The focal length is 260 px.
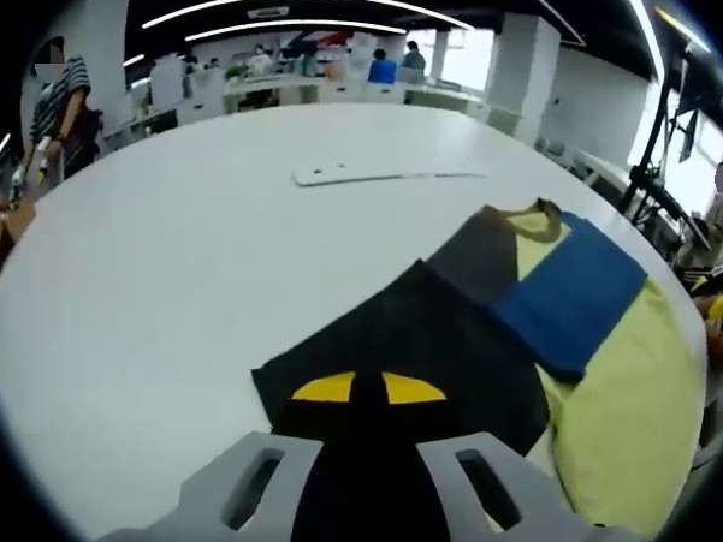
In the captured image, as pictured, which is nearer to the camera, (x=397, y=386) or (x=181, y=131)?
(x=397, y=386)

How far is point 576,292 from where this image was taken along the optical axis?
0.170 m

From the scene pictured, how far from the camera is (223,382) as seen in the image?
117 mm

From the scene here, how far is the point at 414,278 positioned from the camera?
0.562ft

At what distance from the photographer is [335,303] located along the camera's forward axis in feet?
0.530

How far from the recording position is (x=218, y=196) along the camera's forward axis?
248 millimetres

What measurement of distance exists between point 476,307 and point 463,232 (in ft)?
0.289

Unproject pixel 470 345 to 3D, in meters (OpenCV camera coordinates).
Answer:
(0.062, 0.043, 0.132)

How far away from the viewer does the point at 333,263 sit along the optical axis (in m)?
0.186

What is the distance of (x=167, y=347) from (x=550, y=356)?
247mm

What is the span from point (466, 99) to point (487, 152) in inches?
92.95

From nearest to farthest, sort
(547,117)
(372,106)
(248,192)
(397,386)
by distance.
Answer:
(397,386) < (248,192) < (372,106) < (547,117)

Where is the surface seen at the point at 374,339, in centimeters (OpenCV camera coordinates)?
(0.7, 3.7, 13.6)

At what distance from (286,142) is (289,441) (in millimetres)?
425

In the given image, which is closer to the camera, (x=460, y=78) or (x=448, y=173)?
(x=448, y=173)

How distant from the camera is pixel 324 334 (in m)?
0.140

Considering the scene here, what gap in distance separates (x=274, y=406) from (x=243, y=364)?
1.31 inches

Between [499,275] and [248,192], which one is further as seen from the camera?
[248,192]

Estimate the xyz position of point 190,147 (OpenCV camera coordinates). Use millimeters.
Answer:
(-350, -250, 390)

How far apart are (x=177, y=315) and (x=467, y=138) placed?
0.618 m

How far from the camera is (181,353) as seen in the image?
0.123 metres

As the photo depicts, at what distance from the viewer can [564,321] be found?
0.484 feet

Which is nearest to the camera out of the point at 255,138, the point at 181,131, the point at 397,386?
the point at 397,386
